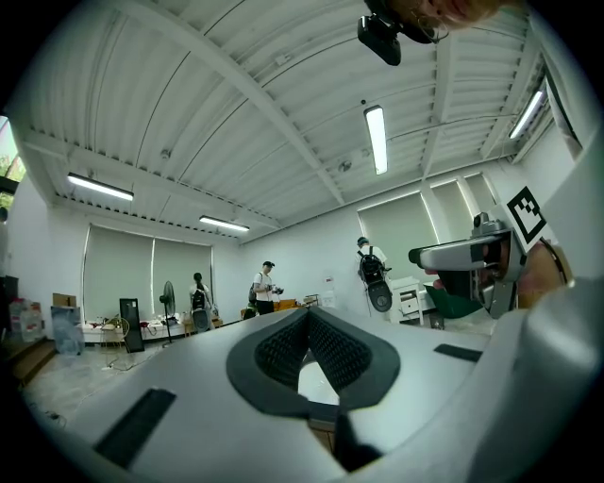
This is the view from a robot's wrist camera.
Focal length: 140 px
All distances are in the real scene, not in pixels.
> Please estimate how far pixel column 360, row 305 lies from pixel column 210, row 162.
3.80 m
> Which is nearer to us in this shot, pixel column 393, row 320 or pixel column 348, row 302?
Pixel column 393, row 320
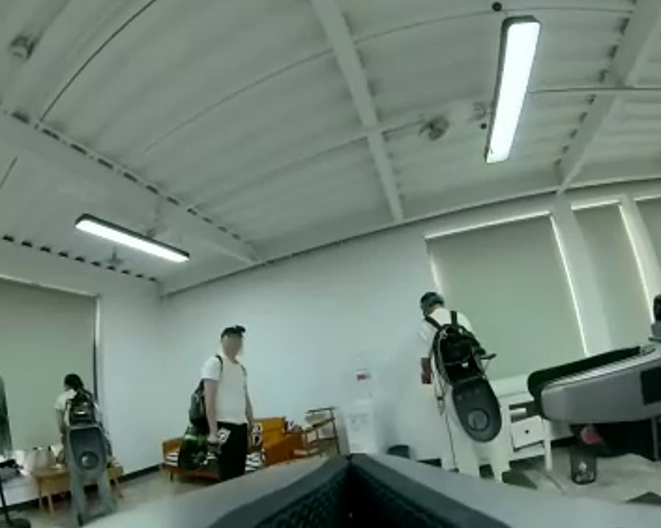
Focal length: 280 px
> Please estimate how far pixel column 220, row 180 lies from pixel column 321, row 132.
0.96 m
> Which is nearer to us in this shot, pixel column 321, row 132 or pixel column 448, row 263?
Pixel column 321, row 132
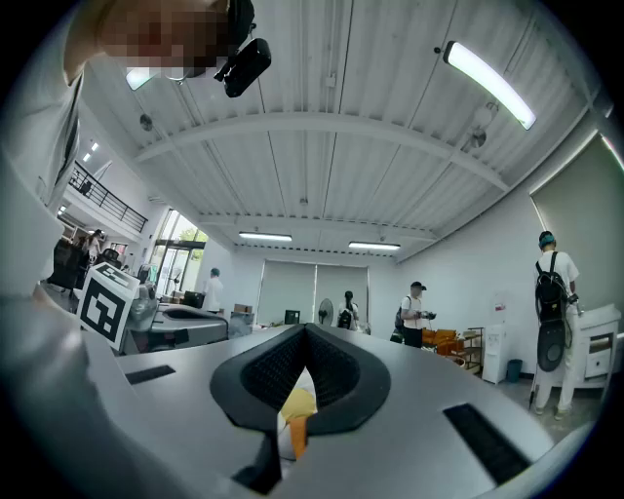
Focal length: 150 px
> Please estimate how far pixel column 370, row 283 lies from pixel column 397, row 212.
2.62 m
> Which is nearer to us in this shot, pixel column 263, row 272 or pixel column 397, row 212?
Pixel column 397, row 212
